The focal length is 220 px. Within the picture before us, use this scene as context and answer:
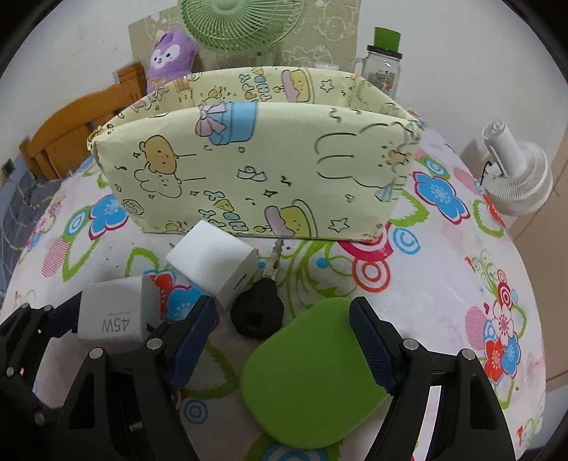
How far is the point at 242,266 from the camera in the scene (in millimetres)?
125

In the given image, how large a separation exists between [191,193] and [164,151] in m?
0.032

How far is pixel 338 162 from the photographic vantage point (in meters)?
0.099

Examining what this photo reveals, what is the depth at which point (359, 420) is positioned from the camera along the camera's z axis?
83mm

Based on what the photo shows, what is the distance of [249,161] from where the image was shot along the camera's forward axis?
103mm

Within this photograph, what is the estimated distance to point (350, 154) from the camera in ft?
0.313

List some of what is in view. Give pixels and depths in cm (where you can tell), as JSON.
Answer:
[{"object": "pale yellow cartoon-print box", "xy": [256, 166], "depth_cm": 10.5}, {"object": "white fan", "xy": [514, 177]}, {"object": "green lid", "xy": [387, 39]}, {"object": "black car key", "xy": [257, 313], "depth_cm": 12.3}, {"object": "smaller white charger", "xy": [212, 262], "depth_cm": 12.3}]

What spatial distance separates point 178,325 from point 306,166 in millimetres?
96

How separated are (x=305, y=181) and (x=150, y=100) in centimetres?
16.0

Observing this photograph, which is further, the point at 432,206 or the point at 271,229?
the point at 432,206

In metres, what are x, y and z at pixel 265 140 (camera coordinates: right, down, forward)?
(-0.008, -0.047, 0.092)

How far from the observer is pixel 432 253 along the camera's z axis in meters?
0.153

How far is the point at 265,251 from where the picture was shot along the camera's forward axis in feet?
0.508

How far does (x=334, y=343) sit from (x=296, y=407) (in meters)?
0.042

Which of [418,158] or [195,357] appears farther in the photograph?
[418,158]

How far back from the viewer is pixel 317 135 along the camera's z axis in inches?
3.49

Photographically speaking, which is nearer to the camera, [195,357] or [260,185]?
[195,357]

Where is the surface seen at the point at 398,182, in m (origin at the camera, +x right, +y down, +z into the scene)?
(0.065, -0.034, 0.107)
